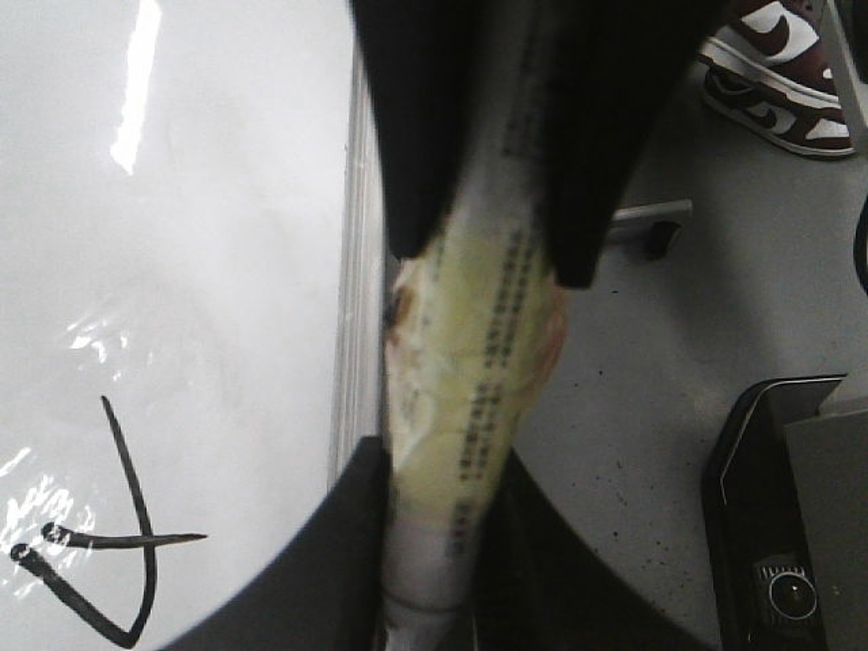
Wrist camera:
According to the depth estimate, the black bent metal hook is 0.19m from the camera.
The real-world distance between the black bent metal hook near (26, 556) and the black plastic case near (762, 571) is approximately 0.80m.
